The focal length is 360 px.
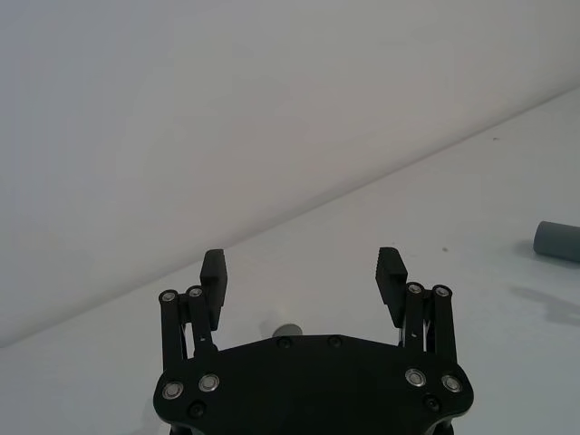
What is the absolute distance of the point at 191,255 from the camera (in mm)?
434

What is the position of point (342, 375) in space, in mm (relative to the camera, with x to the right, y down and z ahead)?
(15, 43, 98)

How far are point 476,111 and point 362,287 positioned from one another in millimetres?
417

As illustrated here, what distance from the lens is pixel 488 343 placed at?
264mm

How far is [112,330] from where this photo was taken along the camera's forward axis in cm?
34.6

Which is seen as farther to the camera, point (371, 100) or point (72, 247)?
point (371, 100)

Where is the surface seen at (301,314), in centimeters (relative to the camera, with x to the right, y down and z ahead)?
(1.1, 8.4, 31.3)

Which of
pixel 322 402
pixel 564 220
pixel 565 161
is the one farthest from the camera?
pixel 565 161

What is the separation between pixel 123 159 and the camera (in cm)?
34.9

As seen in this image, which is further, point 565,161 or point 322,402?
point 565,161

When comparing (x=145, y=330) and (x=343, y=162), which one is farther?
(x=343, y=162)

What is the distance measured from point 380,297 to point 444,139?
1.188ft

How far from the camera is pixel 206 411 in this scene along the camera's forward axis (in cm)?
8.9

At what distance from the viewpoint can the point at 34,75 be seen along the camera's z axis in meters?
0.290

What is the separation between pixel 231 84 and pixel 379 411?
0.350 meters

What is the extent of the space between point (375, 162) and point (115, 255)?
0.362 metres

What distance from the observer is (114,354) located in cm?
31.7

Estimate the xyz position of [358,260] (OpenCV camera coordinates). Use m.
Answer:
(0.071, 0.043, 0.366)

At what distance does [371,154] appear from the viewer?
508 mm

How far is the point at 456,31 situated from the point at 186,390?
563mm

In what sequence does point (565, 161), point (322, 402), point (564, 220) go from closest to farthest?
point (322, 402) < point (564, 220) < point (565, 161)

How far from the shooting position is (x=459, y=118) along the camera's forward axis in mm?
566

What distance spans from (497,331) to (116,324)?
0.342 m
